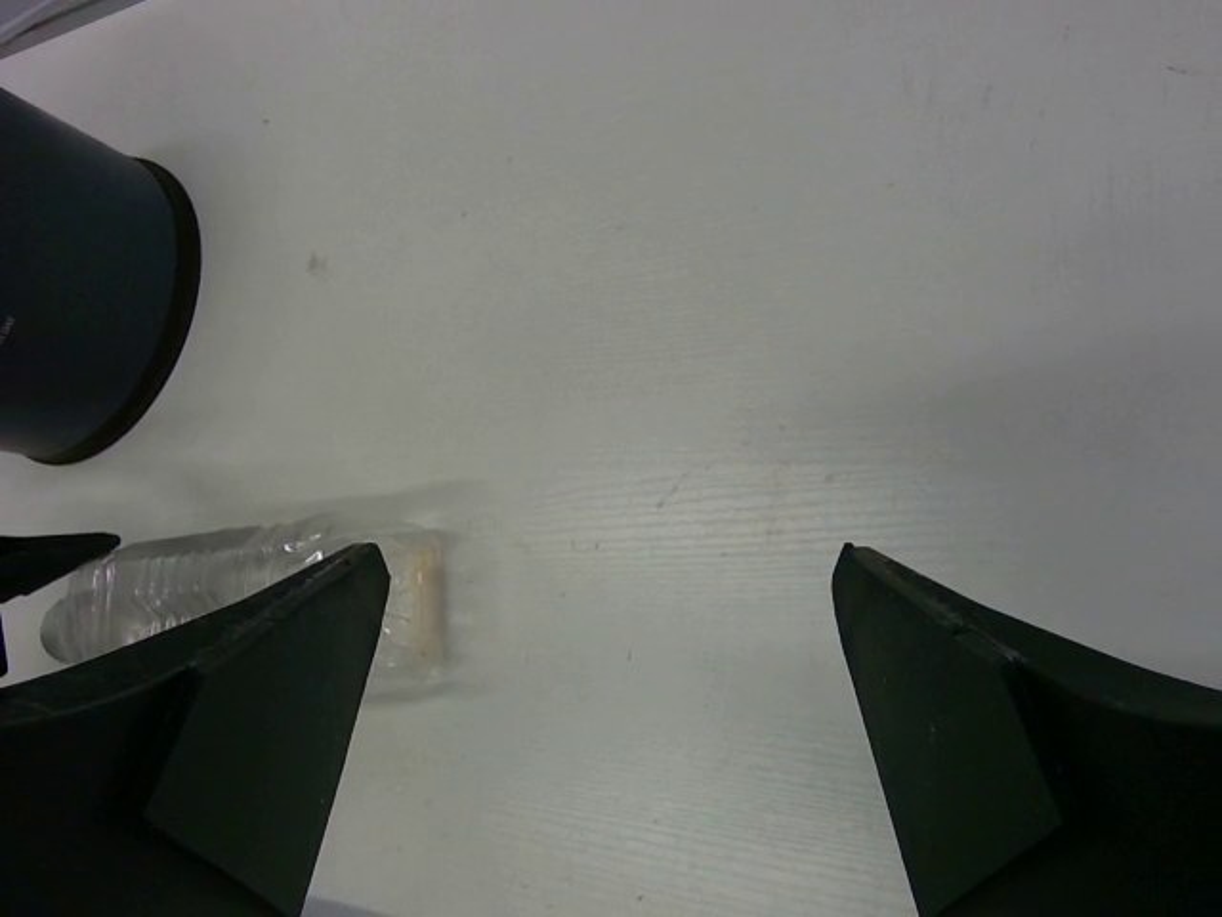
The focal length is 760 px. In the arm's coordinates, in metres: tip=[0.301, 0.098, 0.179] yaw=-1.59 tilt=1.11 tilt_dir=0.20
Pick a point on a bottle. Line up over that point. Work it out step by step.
Bottle: pixel (149, 587)
Spot straight below the gripper: (785, 589)
Error right in the image ≈ -0.335 m
Error up in the image ≈ 0.004 m
Image right, in the arm's axes = (cos(yaw), sin(yaw)) = (cos(-1.59), sin(-1.59)) = (-0.019, -1.000)
Image up, in the arm's axes = (-sin(yaw), cos(yaw)) = (1.000, -0.019)
Move = error right × image right + error up × image up = -0.335 × (-0.019, -1.000) + 0.004 × (1.000, -0.019) = (0.010, 0.335) m
Goal = tip + move = (0.301, 0.098) + (0.010, 0.335) = (0.311, 0.433) m
Distance to move = √(0.010² + 0.335²) = 0.335 m
Lined up before moving (within 0.02 m)? 0.335 ≥ 0.02, so no
